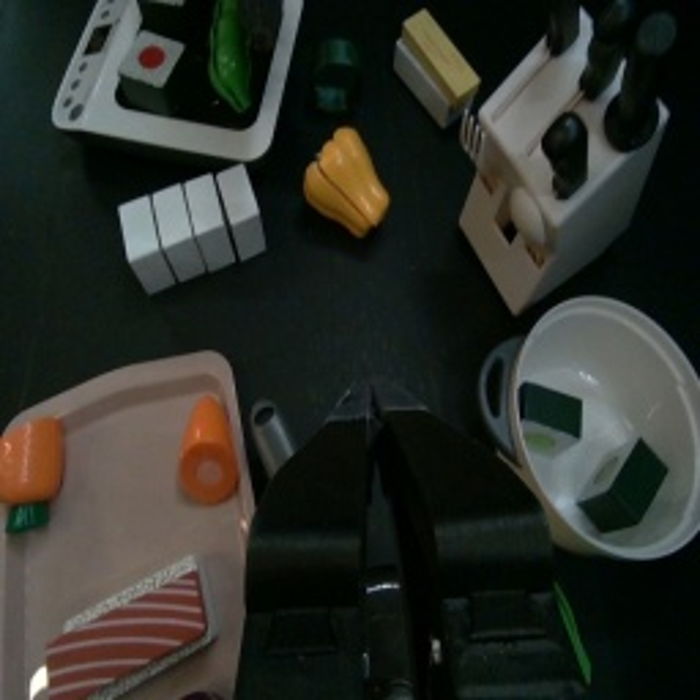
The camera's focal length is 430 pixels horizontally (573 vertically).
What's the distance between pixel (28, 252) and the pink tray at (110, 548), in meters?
0.187

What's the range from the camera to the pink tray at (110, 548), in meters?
0.254

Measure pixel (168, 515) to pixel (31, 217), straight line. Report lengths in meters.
0.217

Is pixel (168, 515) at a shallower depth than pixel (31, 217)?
yes

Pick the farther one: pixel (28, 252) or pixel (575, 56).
pixel (28, 252)

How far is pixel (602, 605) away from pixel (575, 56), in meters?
0.247

